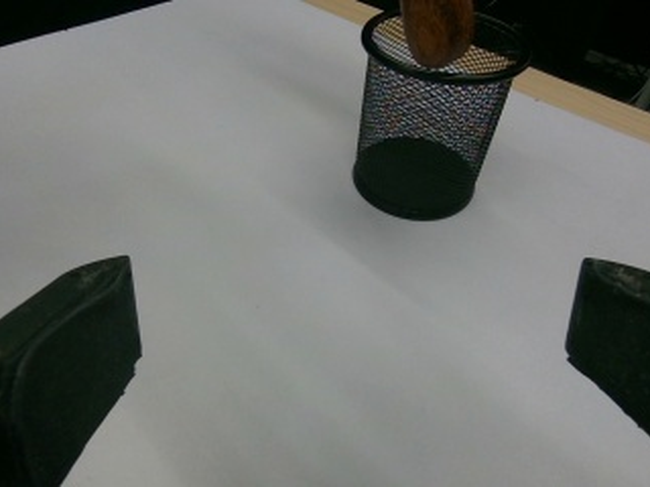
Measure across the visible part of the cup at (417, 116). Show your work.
Physical size: about 7.6 cm
Edge pixels: (361, 113), (499, 121)
Size in the image = sqrt((499 - 361)^2 + (121 - 113)^2) = 138 px
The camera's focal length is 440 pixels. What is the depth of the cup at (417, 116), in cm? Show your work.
Distance from the camera = focal length * physical size / size in the image = 440 * 7.6 / 138 = 24.2 cm
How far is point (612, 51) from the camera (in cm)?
161.5
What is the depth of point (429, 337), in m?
0.22
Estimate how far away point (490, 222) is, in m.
0.28
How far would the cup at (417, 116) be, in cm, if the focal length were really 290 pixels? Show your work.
Distance from the camera = focal length * physical size / size in the image = 290 * 7.6 / 138 = 16.0 cm
